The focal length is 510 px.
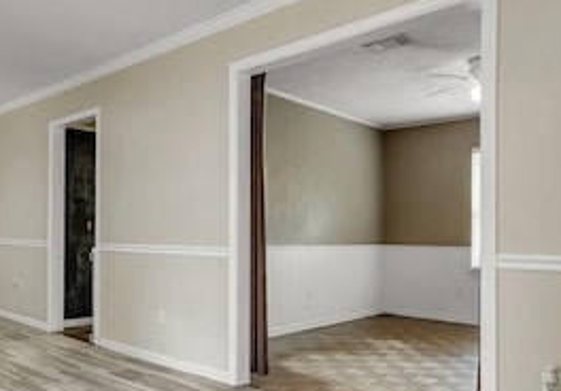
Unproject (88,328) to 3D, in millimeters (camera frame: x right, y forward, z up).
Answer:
(-2168, 5416, -1498)

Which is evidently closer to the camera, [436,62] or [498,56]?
[498,56]

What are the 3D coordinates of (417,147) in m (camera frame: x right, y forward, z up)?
(1.75, 7.06, 0.58)

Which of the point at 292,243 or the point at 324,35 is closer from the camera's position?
the point at 324,35

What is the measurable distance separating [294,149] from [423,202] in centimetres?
215

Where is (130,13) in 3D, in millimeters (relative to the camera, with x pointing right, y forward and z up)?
(-1054, 3541, 1226)

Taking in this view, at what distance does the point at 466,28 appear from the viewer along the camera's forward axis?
12.8 feet

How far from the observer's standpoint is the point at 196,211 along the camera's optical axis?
3739mm

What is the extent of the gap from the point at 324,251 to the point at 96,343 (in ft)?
8.98

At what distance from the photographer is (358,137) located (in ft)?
22.6

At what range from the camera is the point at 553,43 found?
7.80 feet

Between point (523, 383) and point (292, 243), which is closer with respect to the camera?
point (523, 383)

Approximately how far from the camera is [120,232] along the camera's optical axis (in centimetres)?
437

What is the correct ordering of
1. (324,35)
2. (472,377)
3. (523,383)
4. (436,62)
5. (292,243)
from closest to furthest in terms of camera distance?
(523,383)
(324,35)
(472,377)
(436,62)
(292,243)

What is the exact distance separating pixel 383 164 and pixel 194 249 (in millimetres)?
4174

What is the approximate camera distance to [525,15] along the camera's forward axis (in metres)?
2.45

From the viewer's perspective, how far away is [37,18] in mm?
3561

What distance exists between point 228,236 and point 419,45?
2150 millimetres

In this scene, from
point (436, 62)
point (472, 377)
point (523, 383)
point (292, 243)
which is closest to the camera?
point (523, 383)

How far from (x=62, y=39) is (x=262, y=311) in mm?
2615

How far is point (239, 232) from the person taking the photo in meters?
3.50

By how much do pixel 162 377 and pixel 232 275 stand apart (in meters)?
0.93

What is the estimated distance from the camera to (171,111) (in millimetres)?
3994
